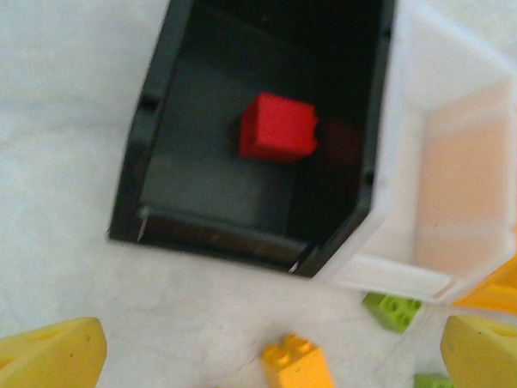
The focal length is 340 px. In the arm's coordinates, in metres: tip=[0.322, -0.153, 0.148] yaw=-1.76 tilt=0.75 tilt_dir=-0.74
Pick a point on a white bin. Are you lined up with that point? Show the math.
White bin: pixel (447, 171)
Where the gripper would land if it went straight down: (179, 295)
Error right in the image ≈ 0.203 m
Error up in the image ≈ 0.093 m
Image right, in the arm's axes = (cos(yaw), sin(yaw)) = (cos(-1.76), sin(-1.76)) = (-0.188, -0.982)
Image up, in the arm's axes = (-sin(yaw), cos(yaw)) = (0.982, -0.188)
Move = error right × image right + error up × image up = 0.203 × (-0.188, -0.982) + 0.093 × (0.982, -0.188) = (0.053, -0.217) m
Target = tip + move = (0.322, -0.153) + (0.053, -0.217) = (0.375, -0.370) m
Distance to move = √(0.053² + (-0.217)²) = 0.223 m
Lined up (within 0.02 m)? 0.223 ≥ 0.02, so no
